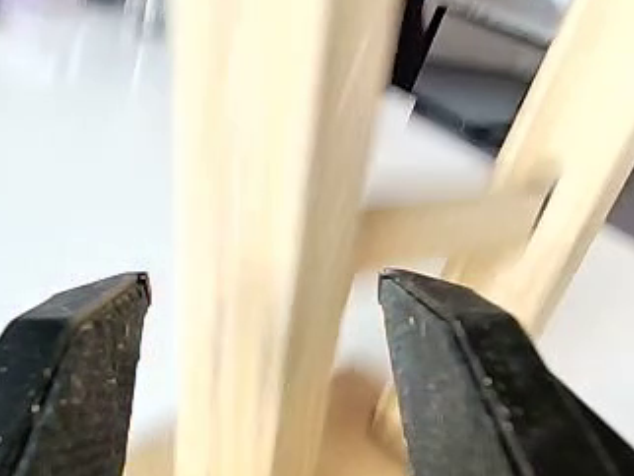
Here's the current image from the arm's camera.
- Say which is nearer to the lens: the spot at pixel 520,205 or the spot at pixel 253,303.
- the spot at pixel 253,303
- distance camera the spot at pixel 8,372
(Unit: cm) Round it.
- 6cm
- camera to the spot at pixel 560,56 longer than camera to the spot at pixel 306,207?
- yes
